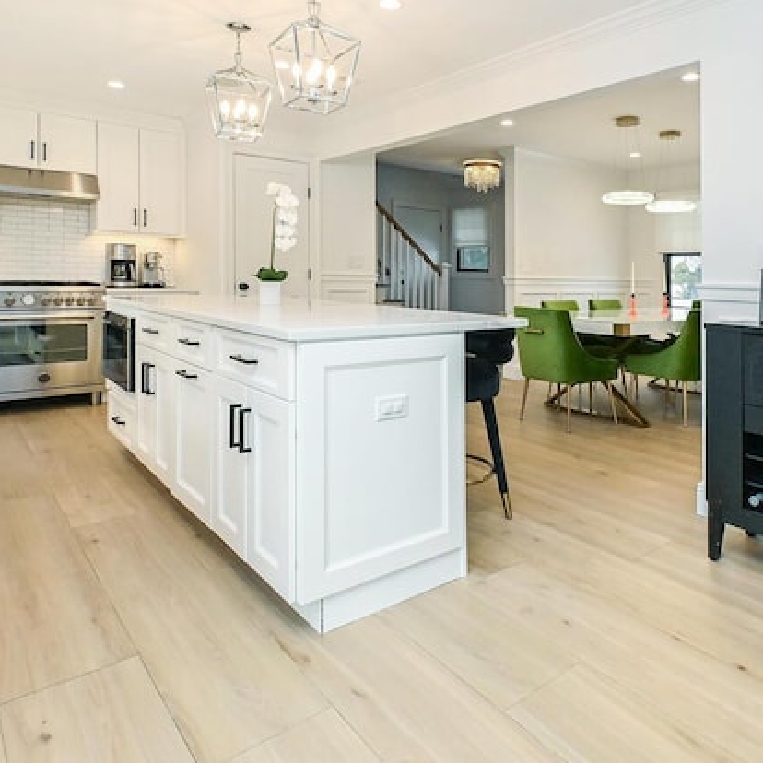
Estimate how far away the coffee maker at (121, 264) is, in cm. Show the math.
Edges: (121, 243), (121, 286)
Real span ≈ 38.2 cm
Span in the image = 286 - 243 = 43 px
Focal length ≈ 630 px
Distance from the camera = focal length × real span / span in the image = 630 × 38.2 / 43 = 559.7 cm
